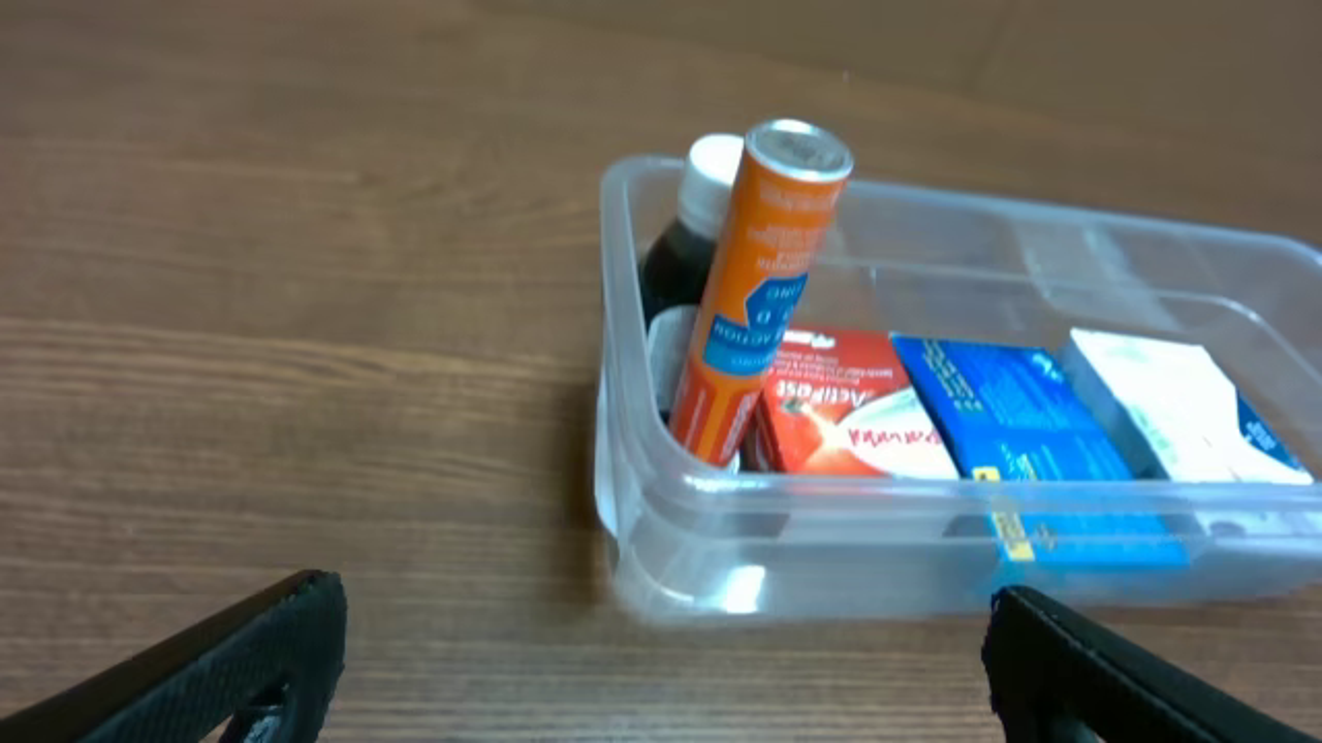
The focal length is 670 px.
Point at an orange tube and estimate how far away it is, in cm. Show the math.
Location: (754, 289)
Edge pixels: (710, 274), (795, 308)
Span in the image = √((795 - 710)² + (308 - 274)²) = 92 px
Physical span ≈ 2.5 cm
Depth = focal length × physical span / span in the image = 670 × 2.5 / 92 = 18.2 cm
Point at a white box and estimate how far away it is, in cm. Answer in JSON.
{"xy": [1178, 403], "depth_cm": 28.7}
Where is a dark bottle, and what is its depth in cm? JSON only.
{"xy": [693, 228], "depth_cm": 21.0}
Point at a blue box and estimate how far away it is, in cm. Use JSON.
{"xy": [1011, 422], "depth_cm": 26.9}
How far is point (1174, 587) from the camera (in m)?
0.25
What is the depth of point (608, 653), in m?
0.21
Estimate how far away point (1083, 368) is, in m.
0.29
